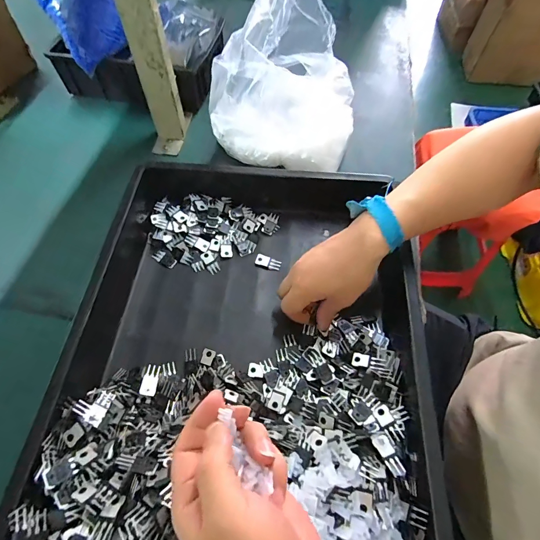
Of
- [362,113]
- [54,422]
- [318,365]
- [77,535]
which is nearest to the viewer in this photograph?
[77,535]

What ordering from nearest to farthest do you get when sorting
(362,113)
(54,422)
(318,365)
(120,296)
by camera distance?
1. (54,422)
2. (318,365)
3. (120,296)
4. (362,113)

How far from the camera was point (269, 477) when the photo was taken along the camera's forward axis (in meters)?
0.236

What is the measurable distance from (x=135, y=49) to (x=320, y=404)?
1.770 feet

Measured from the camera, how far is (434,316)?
56.8 centimetres

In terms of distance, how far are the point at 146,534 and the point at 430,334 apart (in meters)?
0.462

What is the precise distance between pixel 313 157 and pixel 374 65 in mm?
392

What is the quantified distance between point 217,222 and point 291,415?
0.272 meters

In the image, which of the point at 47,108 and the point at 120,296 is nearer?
the point at 120,296

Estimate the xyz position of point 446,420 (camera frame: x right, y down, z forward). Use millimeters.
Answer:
(226, 192, 448)

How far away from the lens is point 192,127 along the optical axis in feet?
2.161

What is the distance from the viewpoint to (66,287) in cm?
47.4

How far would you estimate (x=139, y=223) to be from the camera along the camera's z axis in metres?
0.503

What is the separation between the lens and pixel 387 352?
397 mm

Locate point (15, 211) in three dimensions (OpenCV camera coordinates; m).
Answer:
(-0.420, -0.097, 0.572)

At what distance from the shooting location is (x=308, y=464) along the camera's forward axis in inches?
12.06

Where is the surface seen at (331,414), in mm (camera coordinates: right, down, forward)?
(62, 144, 351)

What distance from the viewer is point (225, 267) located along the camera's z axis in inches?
18.86

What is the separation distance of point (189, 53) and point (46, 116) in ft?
1.058

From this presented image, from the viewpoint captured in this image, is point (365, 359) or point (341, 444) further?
point (365, 359)

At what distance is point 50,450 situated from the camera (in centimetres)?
31.4

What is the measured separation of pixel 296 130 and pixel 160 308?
0.317m

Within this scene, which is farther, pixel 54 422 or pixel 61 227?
pixel 61 227
